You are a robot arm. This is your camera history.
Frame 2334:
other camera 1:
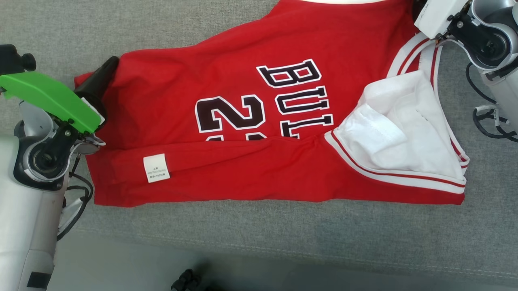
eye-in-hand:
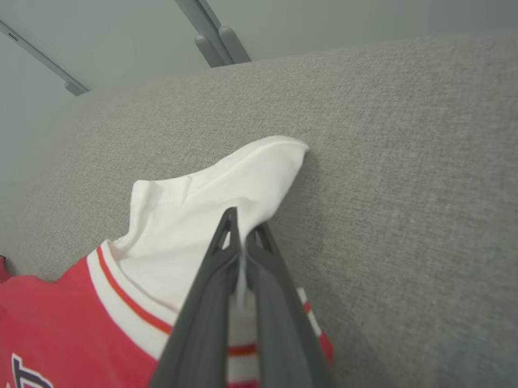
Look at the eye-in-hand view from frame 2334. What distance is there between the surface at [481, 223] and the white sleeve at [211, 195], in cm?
10.6
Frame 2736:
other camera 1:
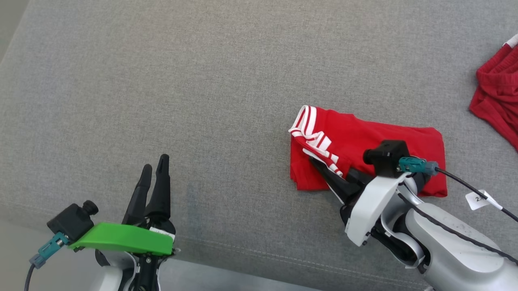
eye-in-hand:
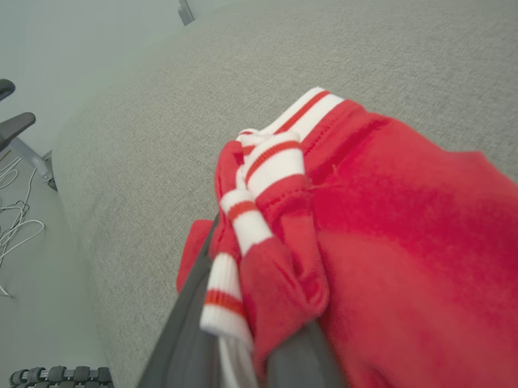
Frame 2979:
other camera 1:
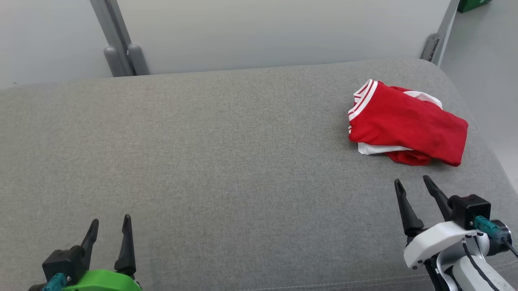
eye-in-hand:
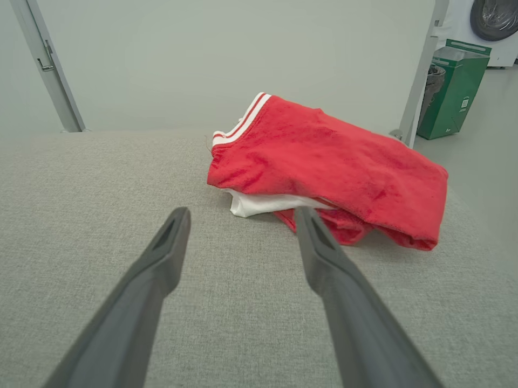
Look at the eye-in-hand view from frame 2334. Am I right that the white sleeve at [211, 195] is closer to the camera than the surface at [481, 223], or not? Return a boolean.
False
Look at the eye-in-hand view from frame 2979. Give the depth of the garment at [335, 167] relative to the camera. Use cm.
22.4
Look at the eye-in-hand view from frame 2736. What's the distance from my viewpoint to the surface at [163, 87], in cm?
36.2
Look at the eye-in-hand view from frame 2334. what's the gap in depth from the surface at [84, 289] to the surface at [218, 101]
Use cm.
5.1
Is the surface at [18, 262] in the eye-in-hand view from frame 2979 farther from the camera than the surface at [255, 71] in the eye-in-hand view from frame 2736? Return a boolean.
False
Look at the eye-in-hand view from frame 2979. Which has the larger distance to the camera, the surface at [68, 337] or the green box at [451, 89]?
green box at [451, 89]
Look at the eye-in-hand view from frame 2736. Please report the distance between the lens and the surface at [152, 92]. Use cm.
36.6
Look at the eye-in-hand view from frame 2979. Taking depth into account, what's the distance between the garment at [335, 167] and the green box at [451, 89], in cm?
143.7
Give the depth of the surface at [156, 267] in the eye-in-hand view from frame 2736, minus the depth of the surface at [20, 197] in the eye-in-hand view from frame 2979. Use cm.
-8.8
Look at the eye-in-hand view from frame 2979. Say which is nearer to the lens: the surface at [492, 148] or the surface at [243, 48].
surface at [243, 48]
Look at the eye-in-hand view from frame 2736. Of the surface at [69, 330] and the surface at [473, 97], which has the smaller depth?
surface at [473, 97]
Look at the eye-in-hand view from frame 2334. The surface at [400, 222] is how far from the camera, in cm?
10.3
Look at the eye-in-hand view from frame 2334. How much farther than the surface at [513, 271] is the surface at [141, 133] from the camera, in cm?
14.4
